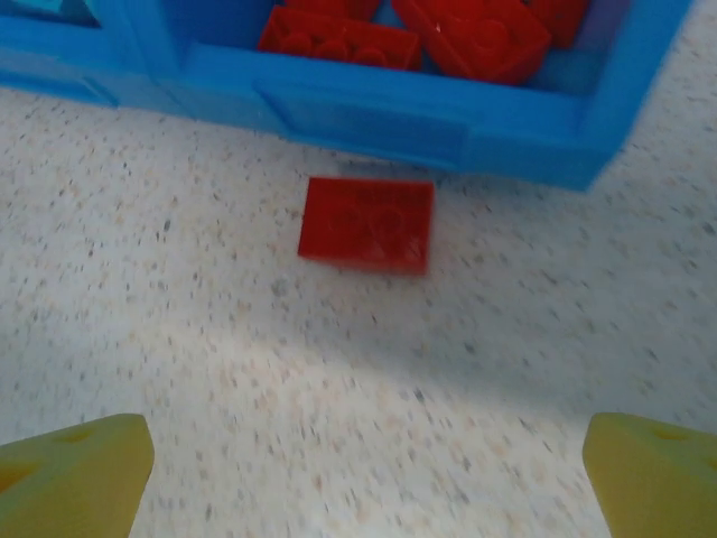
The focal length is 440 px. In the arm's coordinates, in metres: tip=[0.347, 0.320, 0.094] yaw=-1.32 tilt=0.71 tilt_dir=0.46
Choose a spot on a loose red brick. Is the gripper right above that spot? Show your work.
Loose red brick: pixel (368, 225)
Spot straight below the gripper: (402, 410)
Offset right in the image ≈ -0.009 m
Offset up in the image ≈ 0.067 m
Image right, in the arm's axes = (cos(yaw), sin(yaw)) = (cos(-1.32), sin(-1.32)) = (0.248, -0.969)
Image up, in the arm's axes = (-sin(yaw), cos(yaw)) = (0.969, 0.248)
Move = offset right × image right + offset up × image up = -0.009 × (0.248, -0.969) + 0.067 × (0.969, 0.248) = (0.063, 0.025) m
Target = tip + move = (0.347, 0.320) + (0.063, 0.025) = (0.410, 0.345) m
Length of the move = √(0.063² + 0.025²) = 0.068 m
Lined up (within 0.02 m)? 0.068 ≥ 0.02, so no
